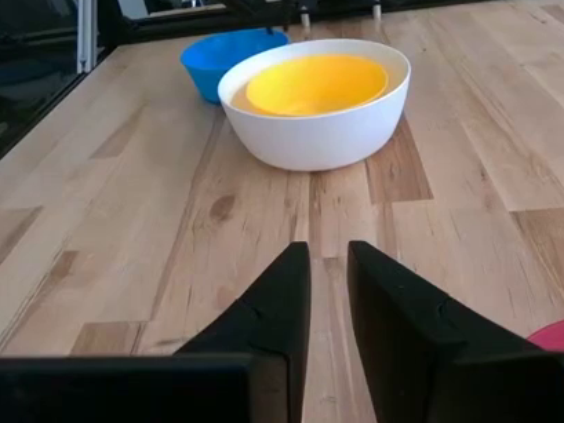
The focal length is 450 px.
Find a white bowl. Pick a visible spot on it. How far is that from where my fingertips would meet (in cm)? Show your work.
Where the fingertips would meet: pixel (330, 258), depth ≈ 10.9 cm
White bowl: pixel (312, 143), depth ≈ 32.3 cm
Forward = object depth - fingertip depth = 32.3 - 10.9 = 21.4 cm
Right of the fingertips ≈ 0.8 cm
Down from the fingertips ≈ -4.6 cm
Total distance = √(forward² + right² + down²) = √(21.4² + 0.8² + (-4.6)²) = 21.9 cm
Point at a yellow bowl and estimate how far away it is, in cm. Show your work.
Position in the image: (317, 84)
Edges: (246, 93), (388, 75)
Apparent size = √((388 - 246)² + (93 - 75)²) = 143 px
True size ≈ 12.2 cm
Depth = focal length · true size / apparent size = 450 · 12.2 / 143 = 38.4 cm
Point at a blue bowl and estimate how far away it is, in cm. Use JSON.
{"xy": [210, 57], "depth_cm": 51.3}
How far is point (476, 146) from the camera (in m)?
0.355
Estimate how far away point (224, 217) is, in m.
0.327
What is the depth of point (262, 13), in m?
0.707
